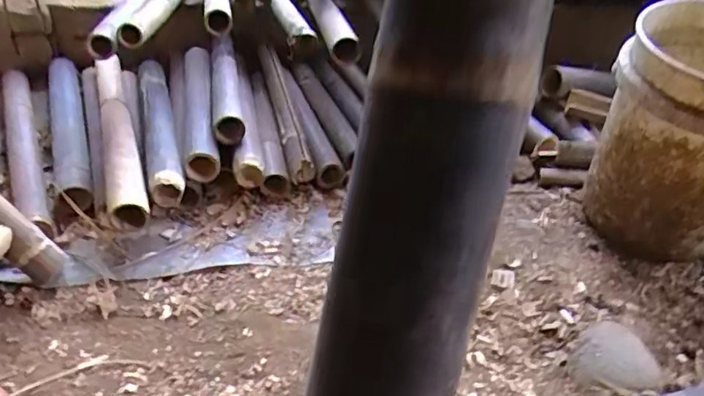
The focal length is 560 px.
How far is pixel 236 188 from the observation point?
1.076 m

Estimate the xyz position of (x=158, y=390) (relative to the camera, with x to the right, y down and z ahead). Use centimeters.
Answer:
(-25.3, 25.2, 73.3)

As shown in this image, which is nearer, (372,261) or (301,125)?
(372,261)

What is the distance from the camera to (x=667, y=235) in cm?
97.0

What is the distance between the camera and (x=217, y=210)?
102.4 cm

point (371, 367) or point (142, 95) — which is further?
point (142, 95)

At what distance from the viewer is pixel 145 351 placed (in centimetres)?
78.4

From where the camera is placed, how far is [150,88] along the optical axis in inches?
46.31

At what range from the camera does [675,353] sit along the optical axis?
2.743ft

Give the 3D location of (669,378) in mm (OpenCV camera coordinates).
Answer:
(447, 255, 790)

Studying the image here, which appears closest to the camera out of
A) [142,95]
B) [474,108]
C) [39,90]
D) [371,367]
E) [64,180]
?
[474,108]

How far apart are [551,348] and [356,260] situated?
700mm

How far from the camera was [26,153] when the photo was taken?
3.579ft

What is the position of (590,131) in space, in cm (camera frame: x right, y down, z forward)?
(54.8, -15.2, 129.0)

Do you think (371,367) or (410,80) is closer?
(410,80)

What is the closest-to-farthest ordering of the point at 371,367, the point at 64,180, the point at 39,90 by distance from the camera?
1. the point at 371,367
2. the point at 64,180
3. the point at 39,90

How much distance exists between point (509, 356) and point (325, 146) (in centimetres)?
56.7

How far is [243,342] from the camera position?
2.592 feet

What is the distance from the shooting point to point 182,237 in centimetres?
95.1

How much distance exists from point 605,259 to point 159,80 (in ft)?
3.206

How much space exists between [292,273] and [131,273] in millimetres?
255

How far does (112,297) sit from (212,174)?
0.889 ft

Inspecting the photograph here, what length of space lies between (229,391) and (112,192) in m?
0.370
